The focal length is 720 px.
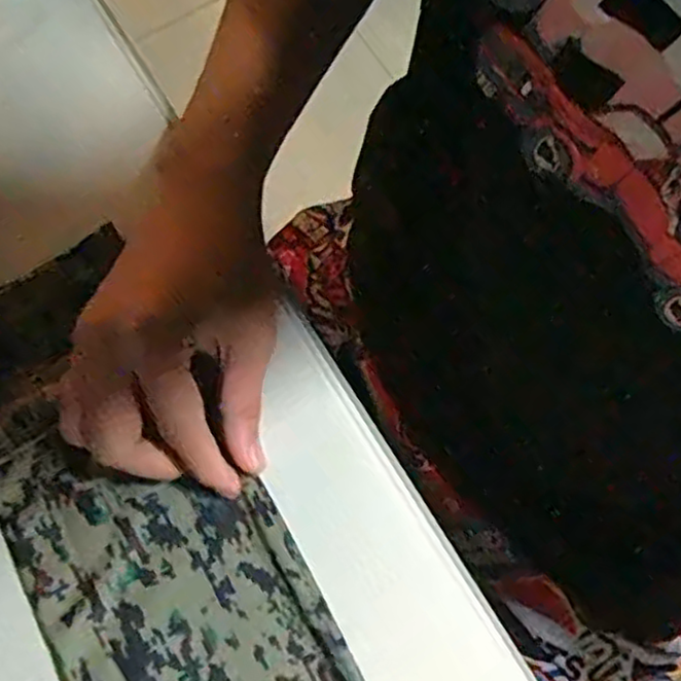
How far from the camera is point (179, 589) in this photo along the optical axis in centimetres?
32.7

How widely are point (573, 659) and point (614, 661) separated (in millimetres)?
29

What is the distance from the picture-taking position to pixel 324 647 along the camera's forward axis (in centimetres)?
30.7

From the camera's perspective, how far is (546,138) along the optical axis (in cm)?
27.9

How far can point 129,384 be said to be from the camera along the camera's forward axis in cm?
29.8

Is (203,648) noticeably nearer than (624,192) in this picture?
No

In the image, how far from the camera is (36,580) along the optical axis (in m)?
0.333

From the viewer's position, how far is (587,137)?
0.264m

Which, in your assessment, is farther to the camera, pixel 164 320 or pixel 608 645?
pixel 608 645

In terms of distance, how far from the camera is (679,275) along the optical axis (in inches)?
10.19

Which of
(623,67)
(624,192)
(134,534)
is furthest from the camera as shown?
(134,534)

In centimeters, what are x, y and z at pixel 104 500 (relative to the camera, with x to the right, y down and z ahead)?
(-11.1, 7.6, 34.3)

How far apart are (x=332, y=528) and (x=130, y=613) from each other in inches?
3.93

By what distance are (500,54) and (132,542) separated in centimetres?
26.4

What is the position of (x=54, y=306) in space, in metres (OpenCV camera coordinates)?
(-0.151, -0.017, 0.390)

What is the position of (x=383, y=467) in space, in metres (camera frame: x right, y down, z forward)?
(0.022, 0.065, 0.362)

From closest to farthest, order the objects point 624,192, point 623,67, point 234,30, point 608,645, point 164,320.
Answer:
point 623,67
point 624,192
point 164,320
point 234,30
point 608,645

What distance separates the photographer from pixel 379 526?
358 millimetres

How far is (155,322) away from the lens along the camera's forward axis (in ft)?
0.981

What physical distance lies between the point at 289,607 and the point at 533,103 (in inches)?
9.29

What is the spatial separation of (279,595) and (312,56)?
0.285 metres

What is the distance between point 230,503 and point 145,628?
0.066 metres

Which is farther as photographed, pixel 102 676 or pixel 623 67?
pixel 102 676
